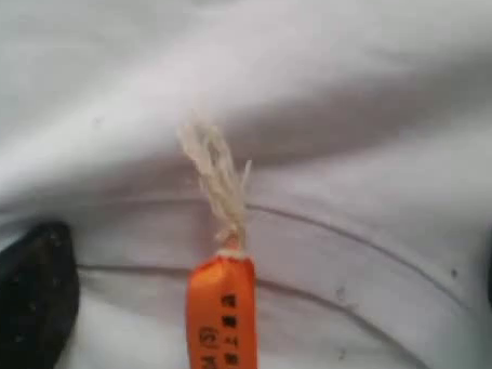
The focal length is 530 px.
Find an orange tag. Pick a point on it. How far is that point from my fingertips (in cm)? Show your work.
Where the fingertips would meet: at (283, 260), depth ≈ 12.0 cm
Orange tag: at (221, 310), depth ≈ 10.6 cm
Ahead = object depth − fingertip depth = 10.6 − 12.0 = -1.4 cm
Right of the fingertips ≈ -1.2 cm
Down from the fingertips ≈ 0.6 cm
Total distance = √(ahead² + right² + down²) = √((-1.4)² + (-1.2)² + 0.6²) = 1.9 cm
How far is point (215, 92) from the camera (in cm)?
10.9
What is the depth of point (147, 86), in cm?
10.7
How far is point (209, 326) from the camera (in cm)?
10.6
